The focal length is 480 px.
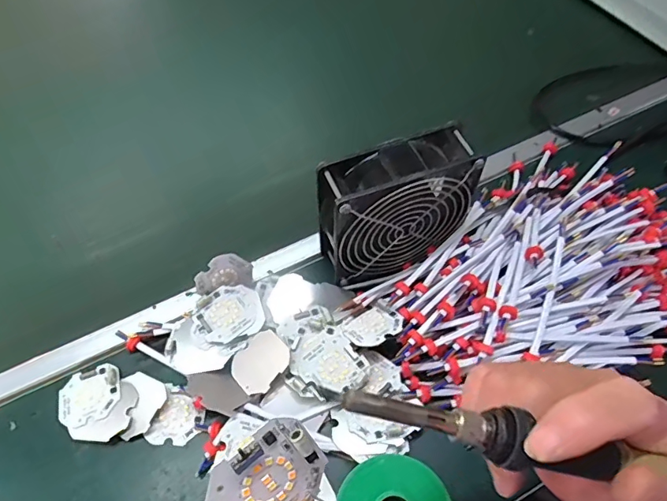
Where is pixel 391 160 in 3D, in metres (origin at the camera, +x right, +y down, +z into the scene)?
(0.042, -0.064, 0.353)

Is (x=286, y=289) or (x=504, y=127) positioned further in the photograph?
(x=504, y=127)

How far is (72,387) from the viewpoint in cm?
37.6

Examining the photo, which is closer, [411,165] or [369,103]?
[411,165]

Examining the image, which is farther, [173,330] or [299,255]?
[299,255]

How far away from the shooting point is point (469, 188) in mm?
382

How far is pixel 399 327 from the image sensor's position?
1.236ft

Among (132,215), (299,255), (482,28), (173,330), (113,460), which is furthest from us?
(132,215)

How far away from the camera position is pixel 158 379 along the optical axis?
37.7 cm

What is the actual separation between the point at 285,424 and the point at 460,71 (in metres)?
0.749

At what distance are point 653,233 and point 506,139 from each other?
17.63 inches

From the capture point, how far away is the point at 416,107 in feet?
2.824

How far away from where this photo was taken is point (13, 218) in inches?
30.23

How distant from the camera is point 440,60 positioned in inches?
32.38

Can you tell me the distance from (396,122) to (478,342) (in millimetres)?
590

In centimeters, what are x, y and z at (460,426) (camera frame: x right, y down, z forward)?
(4.7, 6.6, 17.6)

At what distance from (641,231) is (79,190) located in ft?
2.635

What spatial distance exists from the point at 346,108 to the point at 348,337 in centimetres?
65.5

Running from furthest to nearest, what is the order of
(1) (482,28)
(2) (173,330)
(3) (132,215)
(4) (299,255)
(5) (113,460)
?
(3) (132,215) > (1) (482,28) > (4) (299,255) > (2) (173,330) > (5) (113,460)

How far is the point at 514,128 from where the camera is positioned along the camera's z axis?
781 millimetres

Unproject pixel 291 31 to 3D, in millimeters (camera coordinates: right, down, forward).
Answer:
(-77, -397, 917)

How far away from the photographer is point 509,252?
0.399 meters

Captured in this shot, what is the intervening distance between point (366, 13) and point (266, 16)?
190mm
